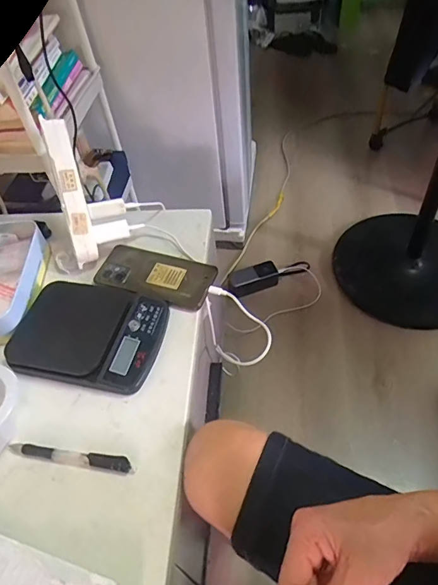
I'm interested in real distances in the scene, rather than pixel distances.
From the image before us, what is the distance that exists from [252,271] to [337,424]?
439mm

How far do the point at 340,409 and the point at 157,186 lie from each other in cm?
71.5

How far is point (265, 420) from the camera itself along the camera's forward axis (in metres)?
0.938

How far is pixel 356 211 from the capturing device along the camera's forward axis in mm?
1322

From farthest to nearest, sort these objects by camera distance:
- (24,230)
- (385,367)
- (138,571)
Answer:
(385,367) → (24,230) → (138,571)

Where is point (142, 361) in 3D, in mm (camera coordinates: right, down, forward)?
(-91, 83, 514)

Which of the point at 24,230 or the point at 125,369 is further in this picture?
the point at 24,230

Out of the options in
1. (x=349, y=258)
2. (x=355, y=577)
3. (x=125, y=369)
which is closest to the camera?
(x=355, y=577)

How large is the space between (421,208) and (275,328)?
0.542 meters

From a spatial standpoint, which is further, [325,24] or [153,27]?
[325,24]

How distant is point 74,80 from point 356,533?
0.833 meters

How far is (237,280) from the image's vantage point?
1142 mm

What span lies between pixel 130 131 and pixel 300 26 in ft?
5.386

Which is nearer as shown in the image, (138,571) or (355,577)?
(355,577)

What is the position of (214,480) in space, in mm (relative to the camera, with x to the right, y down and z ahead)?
(-4, 178, 406)

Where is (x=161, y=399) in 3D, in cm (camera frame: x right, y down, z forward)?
(-6.6, 12.3, 49.5)

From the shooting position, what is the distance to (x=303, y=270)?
114.3cm

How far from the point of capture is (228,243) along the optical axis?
1226 millimetres

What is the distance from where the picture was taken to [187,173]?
1114 millimetres

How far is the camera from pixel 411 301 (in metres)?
1.127

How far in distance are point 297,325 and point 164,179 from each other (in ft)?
1.677

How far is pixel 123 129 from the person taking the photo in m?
1.046

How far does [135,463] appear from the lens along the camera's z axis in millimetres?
447
